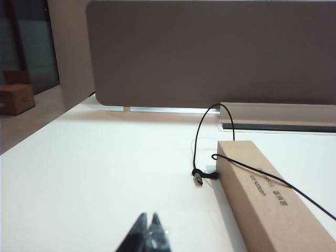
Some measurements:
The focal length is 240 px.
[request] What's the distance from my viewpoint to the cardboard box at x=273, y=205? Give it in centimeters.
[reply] 28.7 cm
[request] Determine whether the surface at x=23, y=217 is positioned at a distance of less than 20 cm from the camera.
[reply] no
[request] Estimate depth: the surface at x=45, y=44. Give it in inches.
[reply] 152.8 in
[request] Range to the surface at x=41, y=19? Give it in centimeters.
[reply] 373.0 cm
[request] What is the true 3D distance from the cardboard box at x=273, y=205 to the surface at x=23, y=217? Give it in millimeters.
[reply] 355 mm
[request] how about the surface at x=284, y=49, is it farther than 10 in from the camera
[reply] yes
